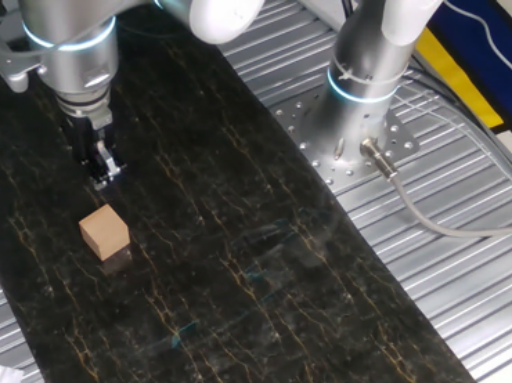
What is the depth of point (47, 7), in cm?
63.5
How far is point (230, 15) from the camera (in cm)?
63.6
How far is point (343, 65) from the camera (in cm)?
104.2
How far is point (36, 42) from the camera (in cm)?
69.5
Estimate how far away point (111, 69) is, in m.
0.747
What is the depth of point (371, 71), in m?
1.017
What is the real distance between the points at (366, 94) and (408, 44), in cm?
10.9
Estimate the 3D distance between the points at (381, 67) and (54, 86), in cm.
53.7
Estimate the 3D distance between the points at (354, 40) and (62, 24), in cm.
52.1
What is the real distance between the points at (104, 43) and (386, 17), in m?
0.439
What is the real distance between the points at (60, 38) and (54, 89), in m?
0.088
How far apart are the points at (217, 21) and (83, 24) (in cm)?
14.1
